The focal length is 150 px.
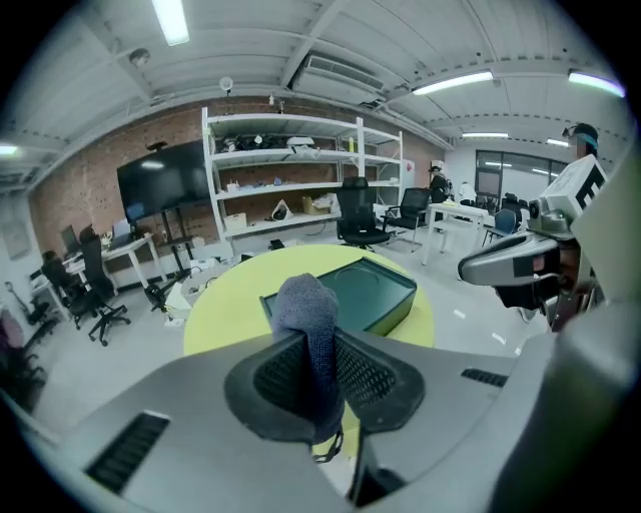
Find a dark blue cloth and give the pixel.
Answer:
(308, 311)

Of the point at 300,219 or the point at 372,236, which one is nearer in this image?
the point at 372,236

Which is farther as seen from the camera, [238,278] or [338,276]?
[238,278]

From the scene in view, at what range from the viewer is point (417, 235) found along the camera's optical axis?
2.90 metres

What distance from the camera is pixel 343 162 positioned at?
8.385 feet

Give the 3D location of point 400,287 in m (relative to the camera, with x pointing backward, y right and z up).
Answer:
(-0.253, 0.147, -0.060)

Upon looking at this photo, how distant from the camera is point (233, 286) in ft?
1.38

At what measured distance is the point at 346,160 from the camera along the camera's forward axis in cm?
244.2

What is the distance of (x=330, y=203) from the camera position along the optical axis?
2.07 metres

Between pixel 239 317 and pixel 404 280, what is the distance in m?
0.36

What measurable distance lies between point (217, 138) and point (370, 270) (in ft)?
8.33

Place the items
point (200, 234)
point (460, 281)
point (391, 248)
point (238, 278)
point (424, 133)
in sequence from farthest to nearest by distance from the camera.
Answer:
point (424, 133) > point (391, 248) > point (200, 234) > point (460, 281) > point (238, 278)

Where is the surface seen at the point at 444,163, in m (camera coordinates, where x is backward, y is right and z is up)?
(-3.912, 4.335, 3.123)

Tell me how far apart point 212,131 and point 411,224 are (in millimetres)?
3055

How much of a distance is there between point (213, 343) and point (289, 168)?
258.0cm

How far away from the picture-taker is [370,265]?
331 millimetres

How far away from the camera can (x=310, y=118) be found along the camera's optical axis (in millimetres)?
1558

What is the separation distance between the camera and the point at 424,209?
2.11 m
